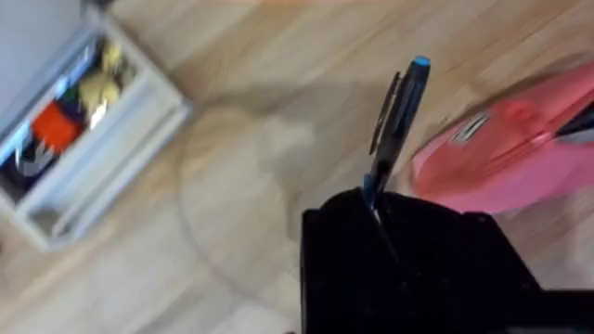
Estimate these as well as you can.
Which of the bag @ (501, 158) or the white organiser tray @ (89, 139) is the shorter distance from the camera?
bag
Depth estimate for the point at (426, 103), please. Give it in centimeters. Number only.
33.7
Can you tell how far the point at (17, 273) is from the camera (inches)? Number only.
13.9
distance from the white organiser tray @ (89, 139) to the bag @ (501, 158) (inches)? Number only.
13.7
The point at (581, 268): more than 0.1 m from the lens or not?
yes
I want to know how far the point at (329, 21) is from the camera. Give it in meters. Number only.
0.334
